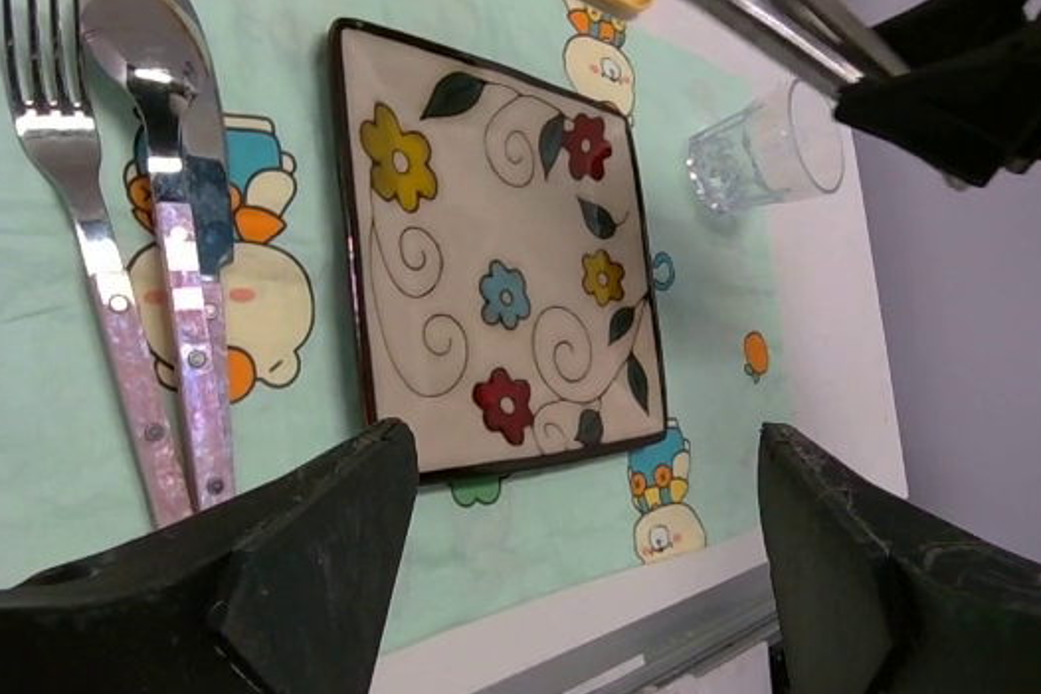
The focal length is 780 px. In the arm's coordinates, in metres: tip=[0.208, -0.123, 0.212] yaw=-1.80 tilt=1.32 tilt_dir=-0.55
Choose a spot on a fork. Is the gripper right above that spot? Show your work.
Fork: pixel (72, 169)
Going straight down, the gripper lands at: (165, 498)
Offset right in the image ≈ -0.048 m
Offset up in the image ≈ 0.109 m
Image right, in the arm's axes = (cos(yaw), sin(yaw)) = (cos(-1.80), sin(-1.80)) = (-0.227, -0.974)
Image up, in the arm's axes = (-sin(yaw), cos(yaw)) = (0.974, -0.227)
Move = offset right × image right + offset up × image up = -0.048 × (-0.227, -0.974) + 0.109 × (0.974, -0.227) = (0.117, 0.022) m
New position = tip + move = (0.208, -0.123) + (0.117, 0.022) = (0.325, -0.101) m
Length of the move = √(0.117² + 0.022²) = 0.119 m
Lined up (within 0.02 m)? 0.119 ≥ 0.02, so no
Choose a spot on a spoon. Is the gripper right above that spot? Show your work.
Spoon: pixel (173, 169)
Going straight down, the gripper lands at: (165, 498)
Offset right in the image ≈ -0.019 m
Offset up in the image ≈ 0.119 m
Image right, in the arm's axes = (cos(yaw), sin(yaw)) = (cos(-1.80), sin(-1.80)) = (-0.227, -0.974)
Image up, in the arm's axes = (-sin(yaw), cos(yaw)) = (0.974, -0.227)
Move = offset right × image right + offset up × image up = -0.019 × (-0.227, -0.974) + 0.119 × (0.974, -0.227) = (0.120, -0.009) m
New position = tip + move = (0.208, -0.123) + (0.120, -0.009) = (0.328, -0.132) m
Length of the move = √(0.120² + (-0.009)²) = 0.120 m
Lined up (within 0.02 m)? 0.120 ≥ 0.02, so no
